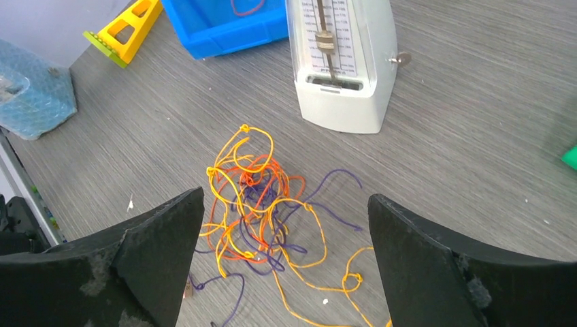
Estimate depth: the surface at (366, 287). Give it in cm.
Seen from the camera, the surface at (366, 287) lies at a depth of 27.5 cm.
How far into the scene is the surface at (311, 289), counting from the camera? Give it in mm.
Seen from the camera, the surface at (311, 289) lies at a depth of 289 mm.
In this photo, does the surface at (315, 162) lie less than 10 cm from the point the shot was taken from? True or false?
False.
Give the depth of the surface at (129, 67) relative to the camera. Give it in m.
From where the picture was taken, the surface at (129, 67) is about 0.477 m away.
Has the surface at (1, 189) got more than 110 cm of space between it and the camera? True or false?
False.
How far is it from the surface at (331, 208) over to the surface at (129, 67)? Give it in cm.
From the surface at (331, 208) to the surface at (129, 67) it is 40.5 cm.
